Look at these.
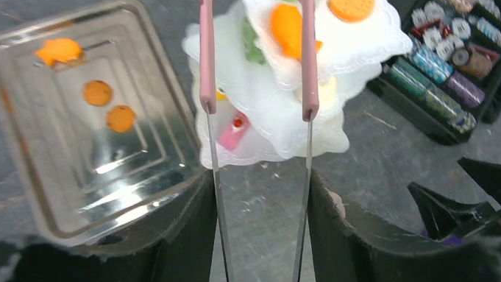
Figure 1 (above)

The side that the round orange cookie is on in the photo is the left.
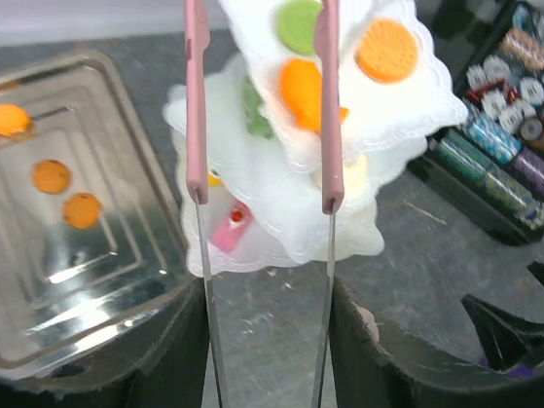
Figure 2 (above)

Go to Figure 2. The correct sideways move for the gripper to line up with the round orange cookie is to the left.
